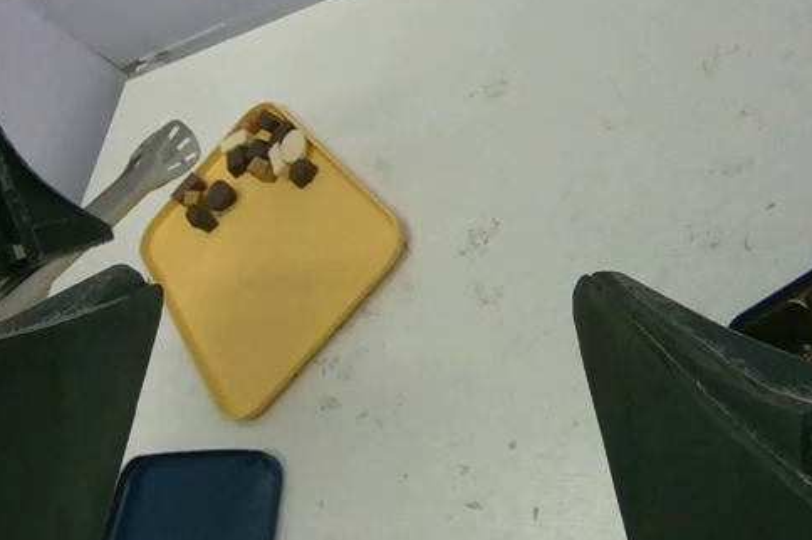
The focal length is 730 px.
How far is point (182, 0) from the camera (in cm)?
96.1
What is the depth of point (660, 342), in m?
0.108
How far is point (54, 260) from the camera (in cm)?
49.3
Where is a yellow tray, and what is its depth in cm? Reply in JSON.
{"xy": [265, 282], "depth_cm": 67.2}
